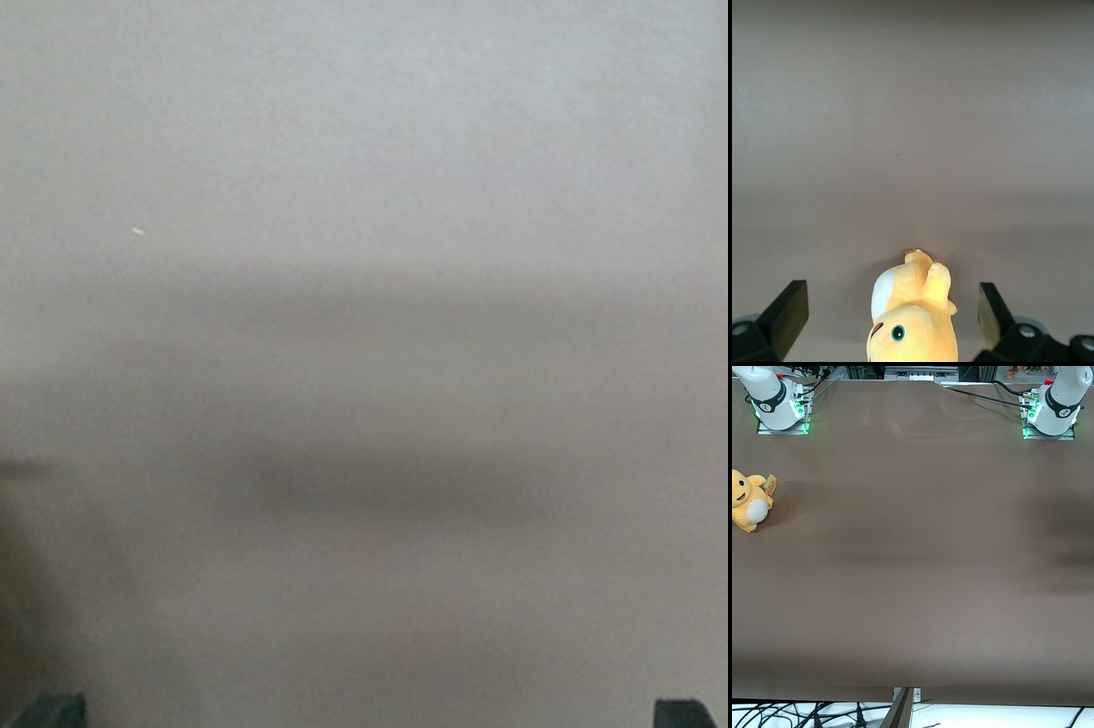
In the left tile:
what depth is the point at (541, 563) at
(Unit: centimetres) 52.0
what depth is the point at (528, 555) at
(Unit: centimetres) 51.9
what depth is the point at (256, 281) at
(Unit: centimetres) 49.4
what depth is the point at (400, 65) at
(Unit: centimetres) 46.4
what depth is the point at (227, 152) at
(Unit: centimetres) 48.0
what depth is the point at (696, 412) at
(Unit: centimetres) 49.3
